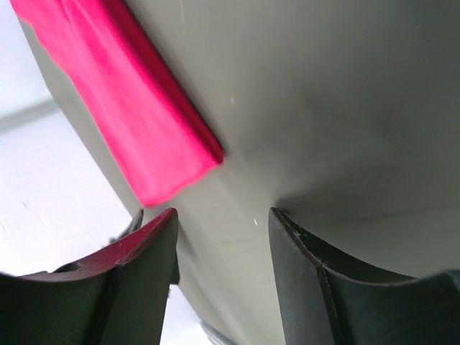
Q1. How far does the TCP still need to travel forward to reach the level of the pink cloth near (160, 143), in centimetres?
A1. about 5.9 centimetres

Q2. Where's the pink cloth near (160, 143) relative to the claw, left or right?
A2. left

